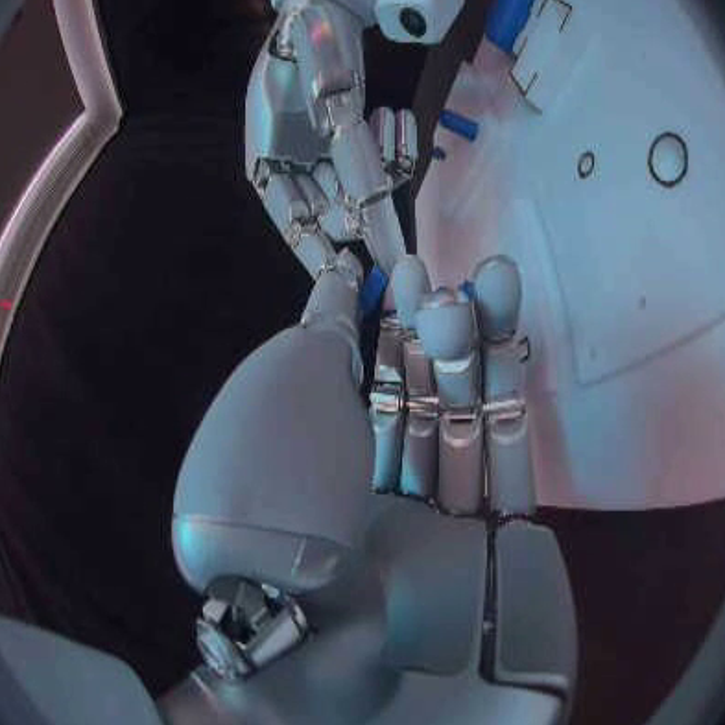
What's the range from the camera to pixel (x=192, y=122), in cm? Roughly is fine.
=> roughly 76 centimeters
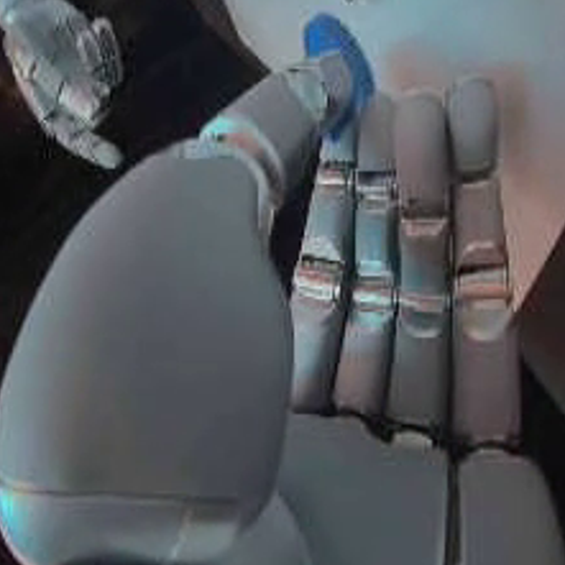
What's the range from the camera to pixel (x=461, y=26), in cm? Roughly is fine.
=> roughly 10 centimeters
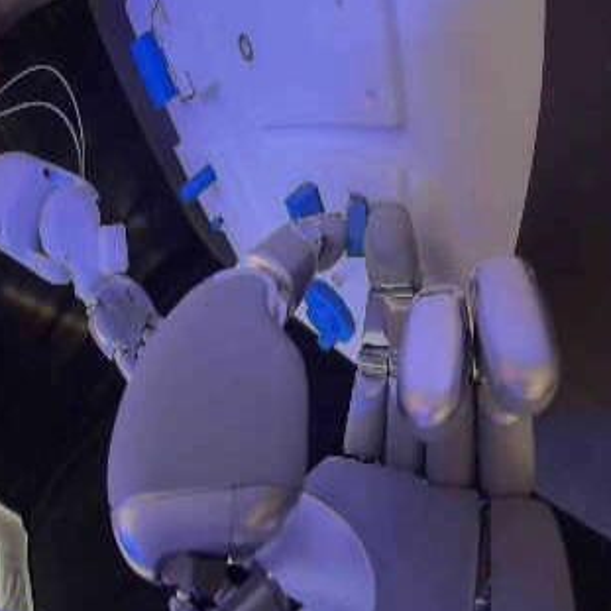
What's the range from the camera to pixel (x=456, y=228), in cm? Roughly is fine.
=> roughly 11 centimeters
